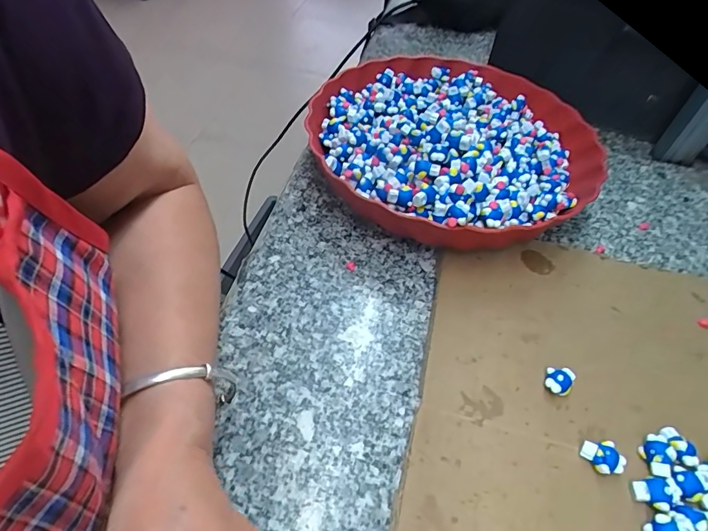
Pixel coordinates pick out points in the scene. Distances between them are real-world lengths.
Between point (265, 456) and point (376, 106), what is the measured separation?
12.18 inches

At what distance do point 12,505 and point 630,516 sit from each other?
0.275m

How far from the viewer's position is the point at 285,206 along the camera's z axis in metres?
0.374

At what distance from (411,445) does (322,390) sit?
61mm

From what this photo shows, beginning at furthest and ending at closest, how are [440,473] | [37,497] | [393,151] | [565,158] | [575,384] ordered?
1. [565,158]
2. [393,151]
3. [575,384]
4. [440,473]
5. [37,497]

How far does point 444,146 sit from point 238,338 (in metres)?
0.200

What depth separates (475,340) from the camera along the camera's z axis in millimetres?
299

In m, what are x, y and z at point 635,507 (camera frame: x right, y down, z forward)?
(0.152, 0.131, 0.241)

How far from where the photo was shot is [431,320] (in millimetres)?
312

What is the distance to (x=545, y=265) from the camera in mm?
350

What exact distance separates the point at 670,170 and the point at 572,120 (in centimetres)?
12.7

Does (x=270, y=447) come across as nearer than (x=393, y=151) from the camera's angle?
Yes

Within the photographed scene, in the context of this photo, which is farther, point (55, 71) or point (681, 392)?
point (681, 392)

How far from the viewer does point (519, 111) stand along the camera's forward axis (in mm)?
426

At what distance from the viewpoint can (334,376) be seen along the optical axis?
11.05 inches

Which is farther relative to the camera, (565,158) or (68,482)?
(565,158)

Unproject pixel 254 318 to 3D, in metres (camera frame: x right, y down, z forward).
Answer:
(-0.067, 0.036, 0.301)

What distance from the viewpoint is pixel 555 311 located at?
1.060ft

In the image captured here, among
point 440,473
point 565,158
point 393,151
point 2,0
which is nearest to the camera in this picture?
point 2,0

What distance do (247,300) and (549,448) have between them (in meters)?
0.212

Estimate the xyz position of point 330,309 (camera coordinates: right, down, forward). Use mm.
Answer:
(-16, 30, 312)

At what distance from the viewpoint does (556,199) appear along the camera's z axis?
1.106 ft

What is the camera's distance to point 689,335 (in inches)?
12.52
